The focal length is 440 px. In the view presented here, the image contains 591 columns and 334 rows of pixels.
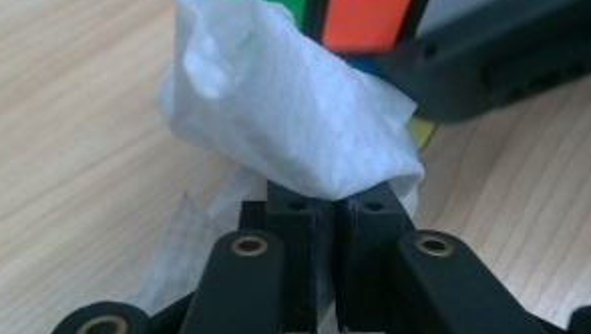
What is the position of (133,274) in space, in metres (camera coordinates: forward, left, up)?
(0.133, 0.050, -0.033)

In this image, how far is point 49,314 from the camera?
4.96 inches

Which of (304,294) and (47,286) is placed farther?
(47,286)

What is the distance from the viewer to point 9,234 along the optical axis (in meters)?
0.138

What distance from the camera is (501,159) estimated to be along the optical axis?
165 mm

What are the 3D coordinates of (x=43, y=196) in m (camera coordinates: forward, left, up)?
(0.146, 0.087, -0.010)

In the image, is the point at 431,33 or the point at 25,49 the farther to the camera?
the point at 25,49

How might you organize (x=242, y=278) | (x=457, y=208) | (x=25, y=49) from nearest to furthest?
(x=242, y=278) → (x=457, y=208) → (x=25, y=49)

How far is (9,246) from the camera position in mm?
136

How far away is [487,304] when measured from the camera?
5.7 centimetres

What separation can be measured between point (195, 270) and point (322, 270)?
0.173ft

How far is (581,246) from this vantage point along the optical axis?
0.148 m

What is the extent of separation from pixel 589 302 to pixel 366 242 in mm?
105

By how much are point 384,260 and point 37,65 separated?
17.0 centimetres

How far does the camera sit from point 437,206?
0.502 ft

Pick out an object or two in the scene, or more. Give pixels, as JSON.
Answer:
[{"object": "crumpled white wipe", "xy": [292, 117]}]

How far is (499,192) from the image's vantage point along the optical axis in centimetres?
15.7

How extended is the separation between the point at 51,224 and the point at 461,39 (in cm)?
13.4
